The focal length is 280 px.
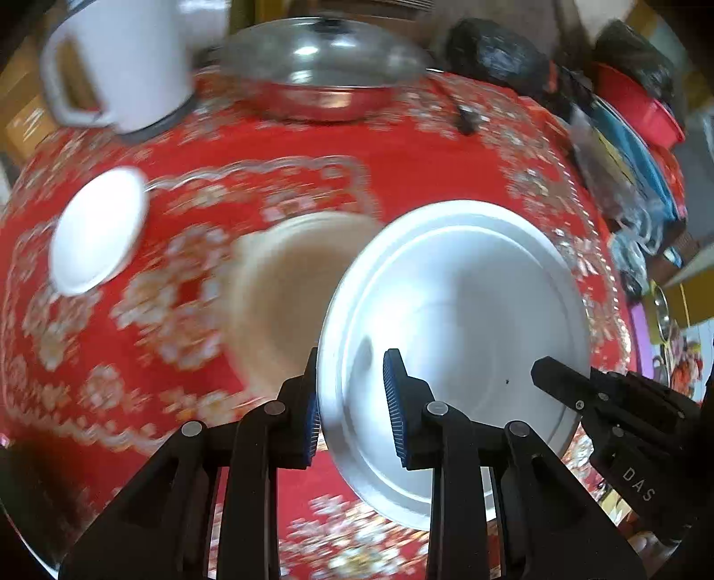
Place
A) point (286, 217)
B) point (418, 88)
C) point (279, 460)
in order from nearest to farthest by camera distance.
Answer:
point (279, 460) < point (286, 217) < point (418, 88)

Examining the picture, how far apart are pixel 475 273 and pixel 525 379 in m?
0.07

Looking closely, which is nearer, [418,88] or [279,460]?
[279,460]

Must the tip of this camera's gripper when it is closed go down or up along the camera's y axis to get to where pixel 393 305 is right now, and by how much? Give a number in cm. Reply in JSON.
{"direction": "up", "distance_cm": 2.8}

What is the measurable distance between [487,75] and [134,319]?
0.81 meters

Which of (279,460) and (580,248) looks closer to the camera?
(279,460)

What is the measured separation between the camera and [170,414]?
174mm

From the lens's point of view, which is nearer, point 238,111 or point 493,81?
point 238,111

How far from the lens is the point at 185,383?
185 mm

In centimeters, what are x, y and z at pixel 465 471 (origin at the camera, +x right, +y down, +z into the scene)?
(2.7, 4.4, 5.3)

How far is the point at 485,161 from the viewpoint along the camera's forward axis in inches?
12.74

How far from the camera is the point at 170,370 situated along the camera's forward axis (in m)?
0.18

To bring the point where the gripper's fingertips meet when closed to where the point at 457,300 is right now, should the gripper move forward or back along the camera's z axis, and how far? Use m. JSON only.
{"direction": "forward", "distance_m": 0.020}

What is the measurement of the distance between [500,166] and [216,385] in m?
0.43

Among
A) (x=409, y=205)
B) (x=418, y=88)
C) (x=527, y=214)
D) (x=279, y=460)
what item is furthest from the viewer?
(x=418, y=88)

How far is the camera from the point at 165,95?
0.703 feet

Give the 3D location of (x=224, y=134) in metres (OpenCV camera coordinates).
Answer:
(-0.154, -0.188, 0.263)

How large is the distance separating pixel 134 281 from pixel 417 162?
33.0cm

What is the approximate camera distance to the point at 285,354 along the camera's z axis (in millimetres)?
203

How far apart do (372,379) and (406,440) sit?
0.197ft

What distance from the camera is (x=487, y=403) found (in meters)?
0.14

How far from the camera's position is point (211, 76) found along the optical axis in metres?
0.30

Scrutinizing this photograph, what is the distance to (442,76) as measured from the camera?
0.40 metres

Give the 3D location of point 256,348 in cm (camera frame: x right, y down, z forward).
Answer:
(-6.7, 3.8, 17.9)

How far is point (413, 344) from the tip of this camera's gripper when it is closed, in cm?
3.6

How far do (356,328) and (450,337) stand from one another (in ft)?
0.23

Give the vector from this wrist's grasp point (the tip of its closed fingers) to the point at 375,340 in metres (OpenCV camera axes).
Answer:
(0.010, -0.011, 0.002)
